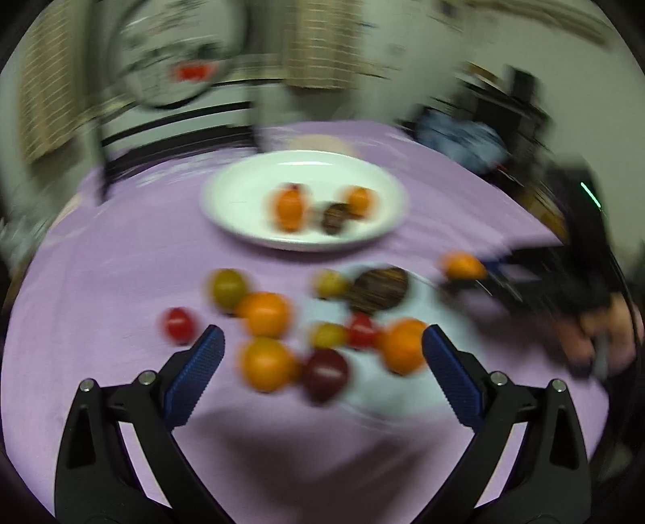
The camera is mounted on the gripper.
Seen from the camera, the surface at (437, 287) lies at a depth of 9.2 inches.
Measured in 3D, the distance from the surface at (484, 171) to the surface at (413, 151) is 23.7 inches.
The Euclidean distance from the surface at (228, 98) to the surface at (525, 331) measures 47.2 inches.
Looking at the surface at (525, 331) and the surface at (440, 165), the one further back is the surface at (440, 165).
